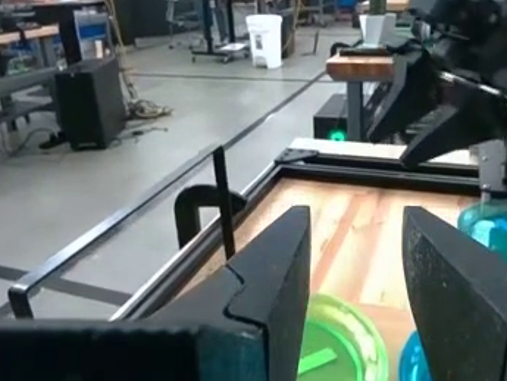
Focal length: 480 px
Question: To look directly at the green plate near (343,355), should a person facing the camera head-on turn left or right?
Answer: Left.

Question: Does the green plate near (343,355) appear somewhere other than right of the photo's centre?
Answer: No.

